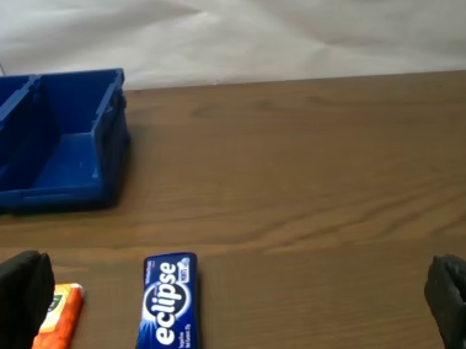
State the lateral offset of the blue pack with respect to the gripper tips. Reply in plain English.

Something like 1.9 inches to the left.

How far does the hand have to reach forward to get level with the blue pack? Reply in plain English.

Roughly 3.4 inches.

